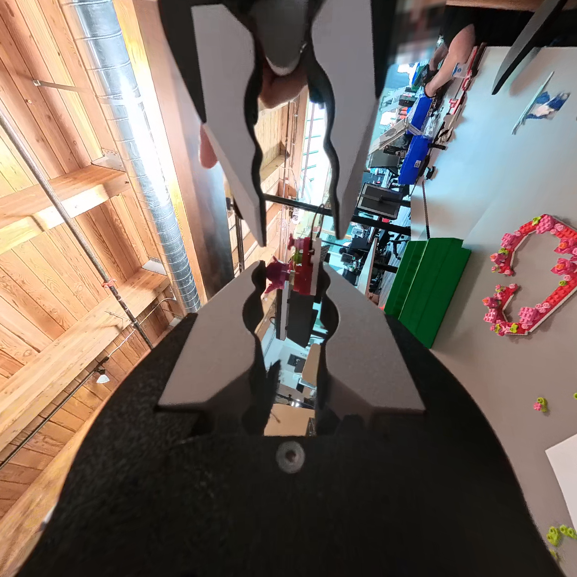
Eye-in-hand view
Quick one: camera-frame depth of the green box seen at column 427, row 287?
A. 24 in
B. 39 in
A
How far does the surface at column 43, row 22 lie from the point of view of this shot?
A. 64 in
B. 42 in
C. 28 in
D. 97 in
A
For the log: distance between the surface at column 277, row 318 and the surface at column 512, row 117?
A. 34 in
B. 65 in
A
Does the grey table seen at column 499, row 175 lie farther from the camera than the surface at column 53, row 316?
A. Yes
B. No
B
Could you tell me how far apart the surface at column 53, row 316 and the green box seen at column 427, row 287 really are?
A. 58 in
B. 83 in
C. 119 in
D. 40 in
C
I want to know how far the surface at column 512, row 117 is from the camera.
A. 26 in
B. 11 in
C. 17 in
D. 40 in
A
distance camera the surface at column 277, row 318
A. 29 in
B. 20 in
A
